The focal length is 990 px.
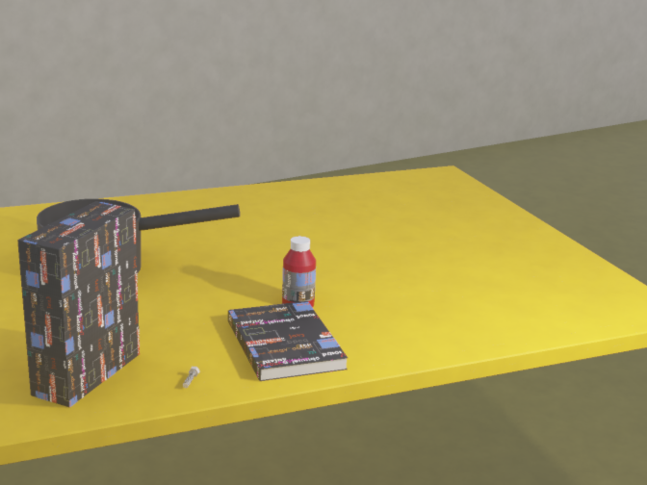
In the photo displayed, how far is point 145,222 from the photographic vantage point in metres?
1.650

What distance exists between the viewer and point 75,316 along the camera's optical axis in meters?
1.259

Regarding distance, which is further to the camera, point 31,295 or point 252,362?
point 252,362

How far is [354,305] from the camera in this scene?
159.9 cm

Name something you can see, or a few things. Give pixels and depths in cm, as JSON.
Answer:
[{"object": "book", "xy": [286, 341], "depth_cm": 143.7}, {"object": "box", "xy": [80, 300], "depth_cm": 126.2}, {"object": "bottle", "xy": [298, 272], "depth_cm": 154.7}]

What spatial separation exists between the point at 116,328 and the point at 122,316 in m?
0.020

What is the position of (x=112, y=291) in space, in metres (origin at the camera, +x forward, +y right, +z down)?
(1.324, -0.282, 0.065)

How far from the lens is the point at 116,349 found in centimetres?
136.1

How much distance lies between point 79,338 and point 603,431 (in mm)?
1907

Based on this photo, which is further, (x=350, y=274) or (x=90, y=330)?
(x=350, y=274)

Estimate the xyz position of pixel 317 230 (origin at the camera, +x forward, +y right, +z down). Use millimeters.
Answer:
(1893, -12, -23)

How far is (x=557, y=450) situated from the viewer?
8.806 ft

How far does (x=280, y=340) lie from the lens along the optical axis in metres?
1.439

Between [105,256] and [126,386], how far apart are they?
0.602 ft

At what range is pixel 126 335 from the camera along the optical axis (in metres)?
1.379

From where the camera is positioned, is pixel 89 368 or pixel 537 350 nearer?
pixel 89 368

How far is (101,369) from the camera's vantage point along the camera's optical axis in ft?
4.387

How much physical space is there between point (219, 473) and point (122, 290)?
1.292 metres
